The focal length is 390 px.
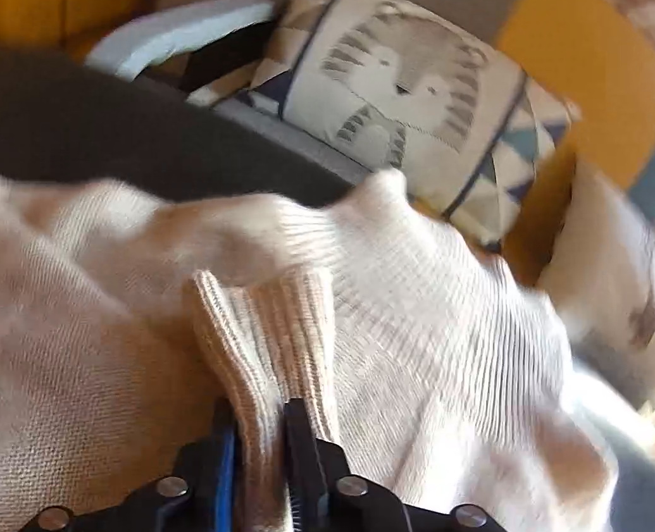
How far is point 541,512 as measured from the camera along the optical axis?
171 millimetres

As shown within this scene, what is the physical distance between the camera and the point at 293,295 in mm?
142

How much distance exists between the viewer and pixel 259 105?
2.037 ft

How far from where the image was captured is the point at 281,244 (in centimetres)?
19.5

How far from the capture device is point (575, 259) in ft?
1.889

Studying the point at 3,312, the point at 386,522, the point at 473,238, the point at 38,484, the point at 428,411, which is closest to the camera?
the point at 386,522

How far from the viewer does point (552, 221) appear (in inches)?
25.15

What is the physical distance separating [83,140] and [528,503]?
14.31 inches

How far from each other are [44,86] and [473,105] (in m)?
0.558

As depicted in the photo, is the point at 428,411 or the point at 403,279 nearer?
the point at 428,411

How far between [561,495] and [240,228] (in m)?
0.243

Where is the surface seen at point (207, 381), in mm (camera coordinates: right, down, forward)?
(-48, 46, 147)

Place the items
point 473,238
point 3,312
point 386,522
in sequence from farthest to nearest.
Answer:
point 473,238 > point 3,312 > point 386,522

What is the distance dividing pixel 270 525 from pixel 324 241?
15.1 cm

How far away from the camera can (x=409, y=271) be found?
0.765 feet

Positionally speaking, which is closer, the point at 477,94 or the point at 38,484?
the point at 38,484

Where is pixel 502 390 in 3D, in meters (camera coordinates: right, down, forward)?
(0.109, 0.071, 0.213)

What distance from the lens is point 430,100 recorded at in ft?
1.821

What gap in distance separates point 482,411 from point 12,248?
26.0cm

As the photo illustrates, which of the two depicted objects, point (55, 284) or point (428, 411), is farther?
point (428, 411)

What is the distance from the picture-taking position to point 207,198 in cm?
22.8

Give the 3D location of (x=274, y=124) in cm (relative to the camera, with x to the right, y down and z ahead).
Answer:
(-8.2, -24.0, 63.0)

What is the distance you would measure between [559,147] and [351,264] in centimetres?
60.5
